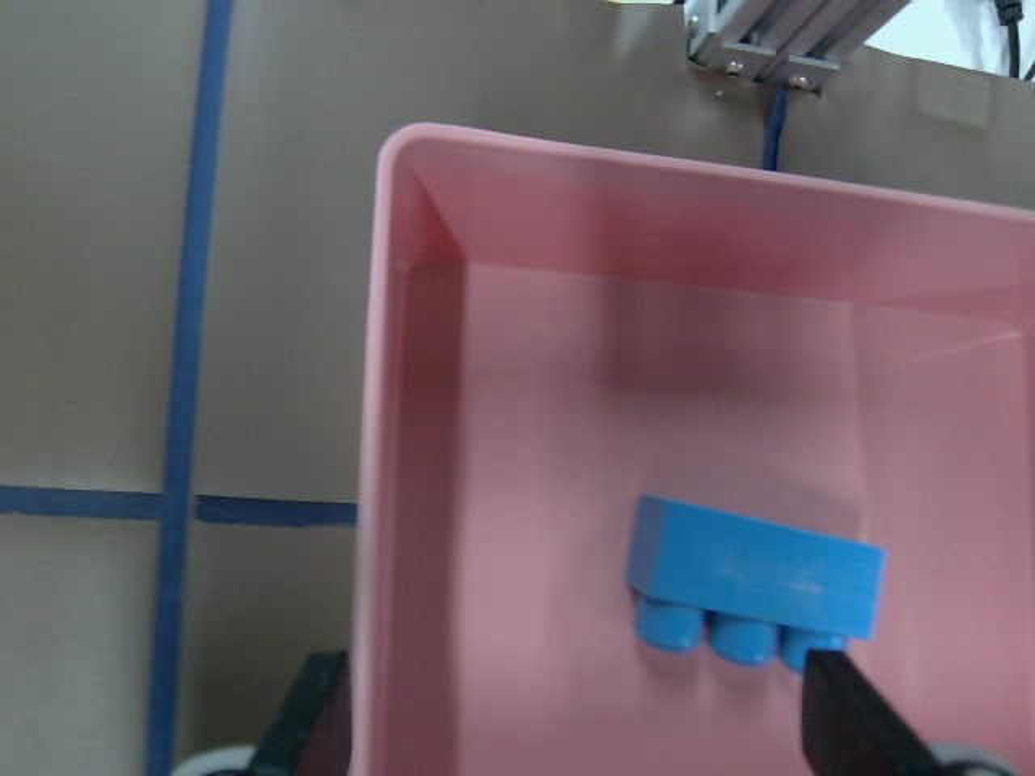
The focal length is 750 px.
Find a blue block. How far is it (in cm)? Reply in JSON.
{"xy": [788, 590], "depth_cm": 29.4}
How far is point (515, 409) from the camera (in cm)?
31.5
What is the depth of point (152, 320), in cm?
29.3
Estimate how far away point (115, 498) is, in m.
0.285
